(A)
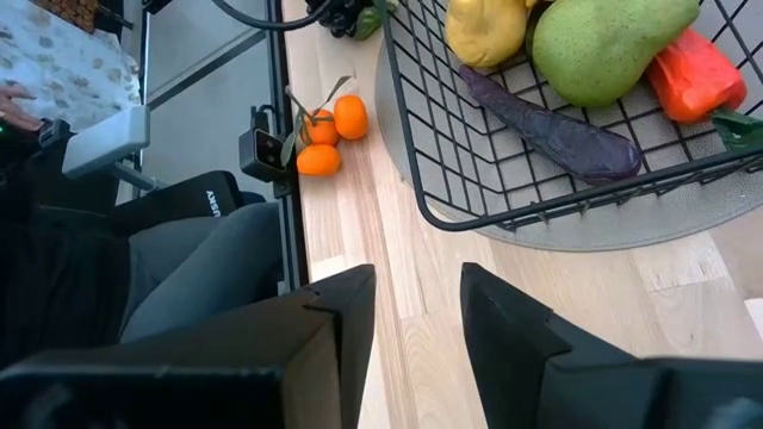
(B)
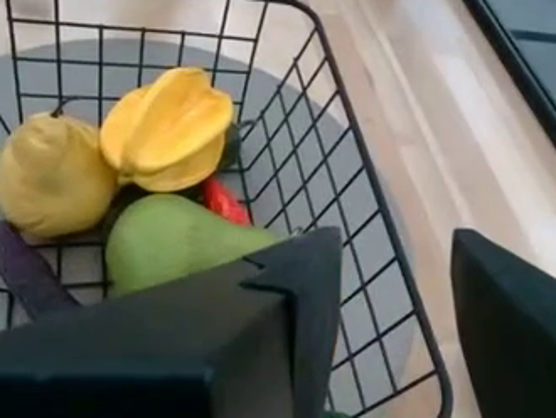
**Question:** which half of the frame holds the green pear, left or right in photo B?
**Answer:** Left

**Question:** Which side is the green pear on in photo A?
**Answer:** Right

